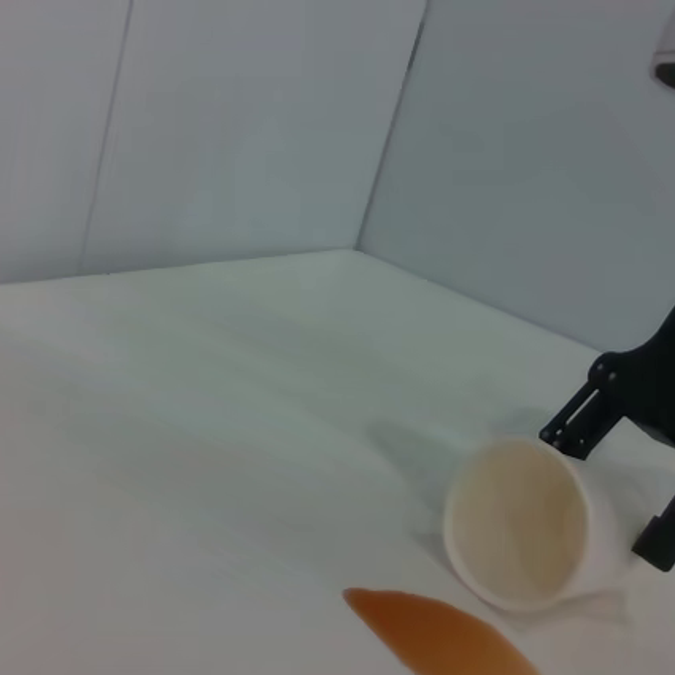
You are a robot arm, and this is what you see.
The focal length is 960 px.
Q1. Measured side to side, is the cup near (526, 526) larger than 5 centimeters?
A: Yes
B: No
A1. A: Yes

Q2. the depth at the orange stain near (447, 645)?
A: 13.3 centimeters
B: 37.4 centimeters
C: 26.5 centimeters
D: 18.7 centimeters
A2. B: 37.4 centimeters

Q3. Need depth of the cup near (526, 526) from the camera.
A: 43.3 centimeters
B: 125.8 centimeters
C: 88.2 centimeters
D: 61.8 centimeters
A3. A: 43.3 centimeters

